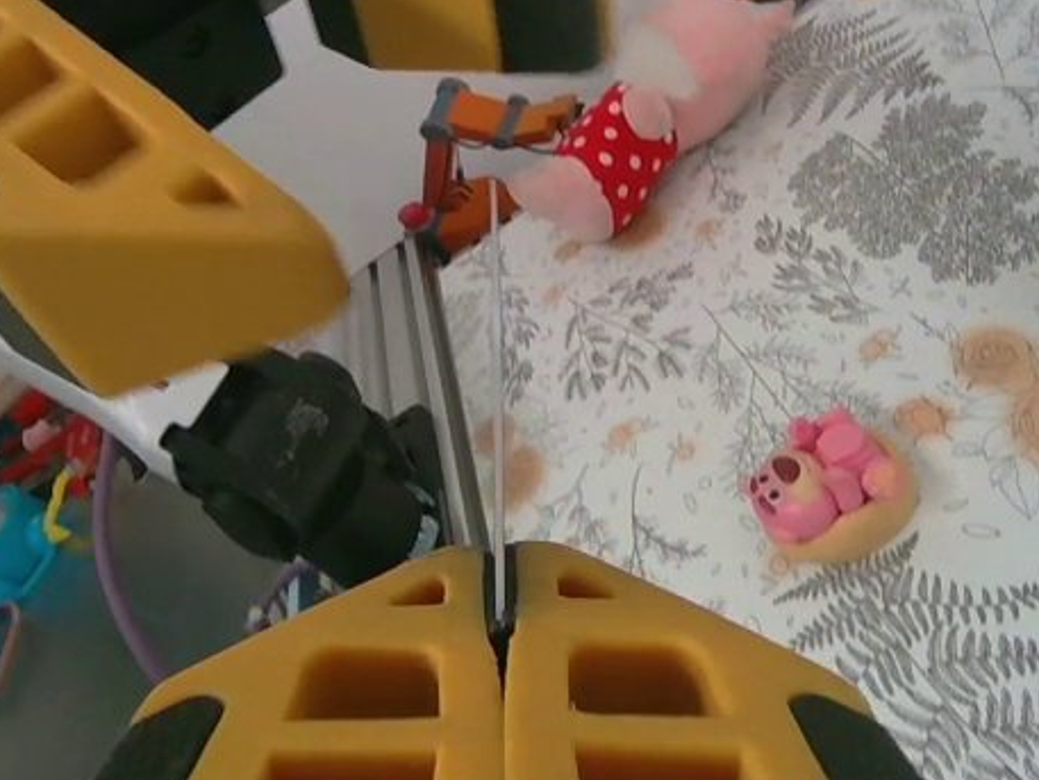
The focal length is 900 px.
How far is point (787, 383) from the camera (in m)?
0.423
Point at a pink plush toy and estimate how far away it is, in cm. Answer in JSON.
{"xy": [690, 64], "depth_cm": 53.6}
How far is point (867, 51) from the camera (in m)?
0.556
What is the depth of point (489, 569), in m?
0.084
